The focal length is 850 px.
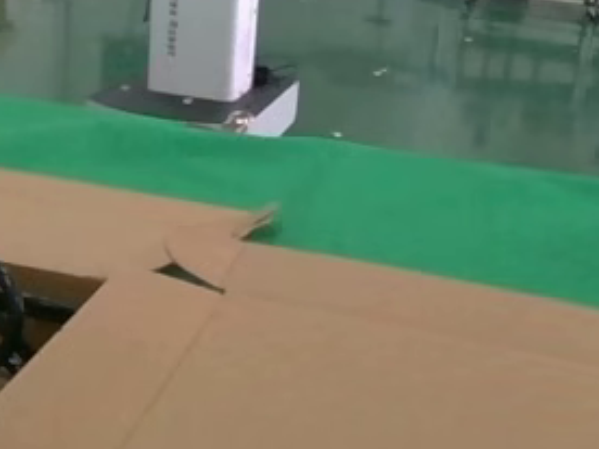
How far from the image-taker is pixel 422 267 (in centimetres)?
60.6

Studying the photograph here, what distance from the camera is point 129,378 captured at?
383 mm

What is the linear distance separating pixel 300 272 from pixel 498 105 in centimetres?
346.5

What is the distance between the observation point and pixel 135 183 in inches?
28.07

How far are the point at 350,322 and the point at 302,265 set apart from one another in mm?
72

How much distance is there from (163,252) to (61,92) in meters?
3.183

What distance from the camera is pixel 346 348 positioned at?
44.6cm

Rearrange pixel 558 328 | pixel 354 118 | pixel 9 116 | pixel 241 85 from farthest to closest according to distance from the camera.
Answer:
pixel 354 118 → pixel 241 85 → pixel 9 116 → pixel 558 328

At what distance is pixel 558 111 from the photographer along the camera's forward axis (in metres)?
3.792

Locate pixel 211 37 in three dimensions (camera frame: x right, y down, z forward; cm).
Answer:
(-26.3, -56.2, 253.9)

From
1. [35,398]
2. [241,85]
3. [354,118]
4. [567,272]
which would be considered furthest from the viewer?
[354,118]

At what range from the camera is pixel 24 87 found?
3.554m

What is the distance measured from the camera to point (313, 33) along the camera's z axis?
4715 mm

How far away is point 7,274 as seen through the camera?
441mm

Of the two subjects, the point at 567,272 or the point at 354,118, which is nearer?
the point at 567,272

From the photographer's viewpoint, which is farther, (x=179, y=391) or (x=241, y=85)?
(x=241, y=85)

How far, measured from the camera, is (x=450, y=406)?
0.403 metres

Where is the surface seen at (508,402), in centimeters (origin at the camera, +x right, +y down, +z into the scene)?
(10.1, 8.5, 41.3)

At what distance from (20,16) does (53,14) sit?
179 millimetres

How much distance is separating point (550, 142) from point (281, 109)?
1.248 meters

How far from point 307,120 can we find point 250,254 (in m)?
2.956

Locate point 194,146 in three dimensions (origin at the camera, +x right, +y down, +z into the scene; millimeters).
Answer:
(-97, -74, 797)

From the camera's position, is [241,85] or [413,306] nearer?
[413,306]
